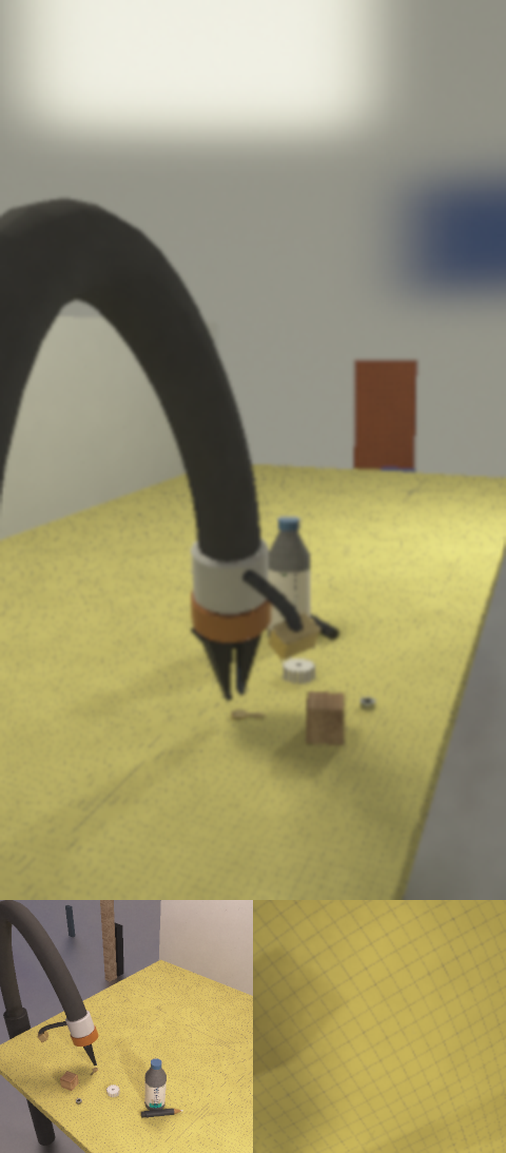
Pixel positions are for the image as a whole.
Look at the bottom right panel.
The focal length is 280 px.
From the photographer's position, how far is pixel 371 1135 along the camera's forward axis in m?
0.154

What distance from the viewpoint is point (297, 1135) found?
0.146 metres

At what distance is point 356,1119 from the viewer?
14.9cm

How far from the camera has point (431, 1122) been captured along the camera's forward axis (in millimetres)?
158

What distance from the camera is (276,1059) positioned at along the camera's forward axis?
0.132 m
